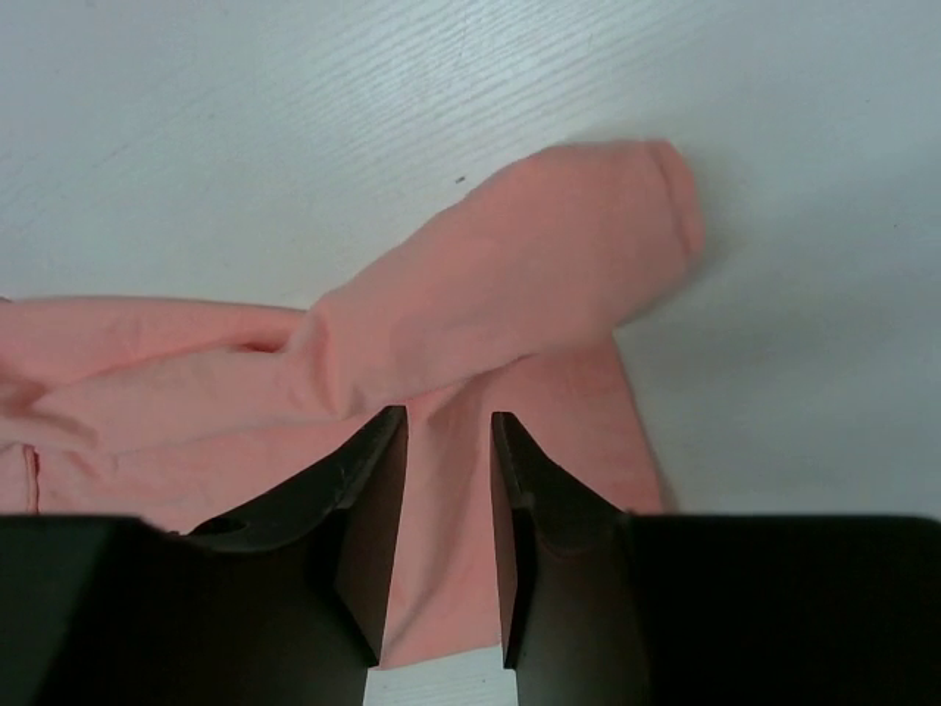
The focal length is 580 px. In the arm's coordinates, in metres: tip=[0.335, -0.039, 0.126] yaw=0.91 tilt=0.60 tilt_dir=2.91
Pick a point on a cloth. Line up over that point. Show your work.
Cloth: at (500, 309)
Spot straight below the gripper: (520, 326)
Error right in the picture ≈ -0.008 m
Error up in the picture ≈ 0.008 m
Picture right, in the arm's axes = (cos(yaw), sin(yaw)) = (cos(0.91), sin(0.91)) = (0.614, 0.790)
Picture up, in the arm's axes = (-sin(yaw), cos(yaw)) = (-0.790, 0.614)
Move = error right × picture right + error up × picture up = -0.008 × (0.614, 0.790) + 0.008 × (-0.790, 0.614) = (-0.011, -0.001) m
New position = tip + move = (0.335, -0.039) + (-0.011, -0.001) = (0.324, -0.040) m
Distance to move = √((-0.011)² + (-0.001)²) = 0.011 m
Lined up before moving (within 0.02 m)? 0.011 < 0.02, so yes
